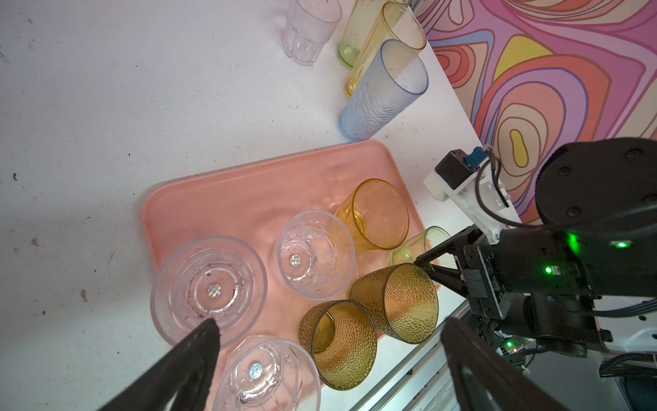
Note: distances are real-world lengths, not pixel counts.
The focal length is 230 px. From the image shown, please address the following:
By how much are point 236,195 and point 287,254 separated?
3.83 inches

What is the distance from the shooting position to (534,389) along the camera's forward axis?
0.06m

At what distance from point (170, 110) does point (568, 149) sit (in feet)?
1.33

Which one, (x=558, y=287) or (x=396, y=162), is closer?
(x=558, y=287)

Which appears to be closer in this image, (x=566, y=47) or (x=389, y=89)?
(x=389, y=89)

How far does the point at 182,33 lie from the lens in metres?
0.34

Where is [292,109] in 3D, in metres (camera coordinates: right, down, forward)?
(-0.062, -0.144, 0.383)

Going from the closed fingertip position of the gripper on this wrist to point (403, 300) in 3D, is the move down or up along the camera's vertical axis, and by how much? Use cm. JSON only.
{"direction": "down", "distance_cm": 5.7}

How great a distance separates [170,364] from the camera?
0.227ft

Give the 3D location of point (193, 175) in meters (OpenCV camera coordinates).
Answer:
(-0.171, -0.030, 0.287)

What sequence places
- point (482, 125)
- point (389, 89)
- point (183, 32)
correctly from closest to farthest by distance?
point (389, 89), point (183, 32), point (482, 125)

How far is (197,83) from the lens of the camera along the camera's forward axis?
32.7 centimetres

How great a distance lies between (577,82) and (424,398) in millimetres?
638

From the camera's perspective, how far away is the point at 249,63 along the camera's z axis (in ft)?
1.23

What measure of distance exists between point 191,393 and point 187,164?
0.878 ft

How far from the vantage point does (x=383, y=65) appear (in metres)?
0.29

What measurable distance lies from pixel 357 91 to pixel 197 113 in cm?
23.0

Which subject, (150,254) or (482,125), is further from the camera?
(482,125)

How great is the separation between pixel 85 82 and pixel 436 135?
58.9cm

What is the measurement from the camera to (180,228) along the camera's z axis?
26.1cm

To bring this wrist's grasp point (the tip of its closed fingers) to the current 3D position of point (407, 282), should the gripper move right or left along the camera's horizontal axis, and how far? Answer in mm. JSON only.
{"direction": "right", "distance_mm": 89}

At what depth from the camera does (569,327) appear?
309 mm

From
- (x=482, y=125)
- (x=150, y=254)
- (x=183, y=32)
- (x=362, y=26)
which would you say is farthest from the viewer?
(x=482, y=125)

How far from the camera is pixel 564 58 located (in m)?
0.48

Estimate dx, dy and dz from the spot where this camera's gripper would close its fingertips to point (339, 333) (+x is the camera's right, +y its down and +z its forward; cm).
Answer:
(1.2, 10.3, 19.2)

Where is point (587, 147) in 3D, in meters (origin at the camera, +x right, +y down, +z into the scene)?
(0.167, -0.033, 0.150)

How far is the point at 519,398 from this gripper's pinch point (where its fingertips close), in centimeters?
6.1
